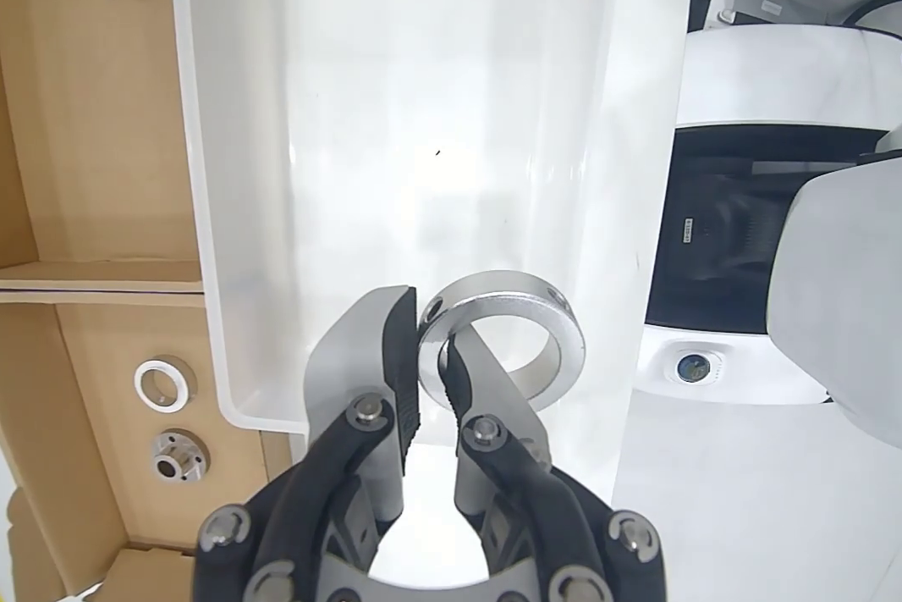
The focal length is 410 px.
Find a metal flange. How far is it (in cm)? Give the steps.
Pixel: (176, 457)
Endpoints: (151, 456), (208, 456)
Span in pixels = 208 - 151 = 57 px
Actual span ≈ 4.8 cm
Distance from the camera = focal length · actual span / span in pixels = 410 · 4.8 / 57 = 34.5 cm
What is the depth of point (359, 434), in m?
0.084
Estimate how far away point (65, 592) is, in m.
0.380
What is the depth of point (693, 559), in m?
1.195
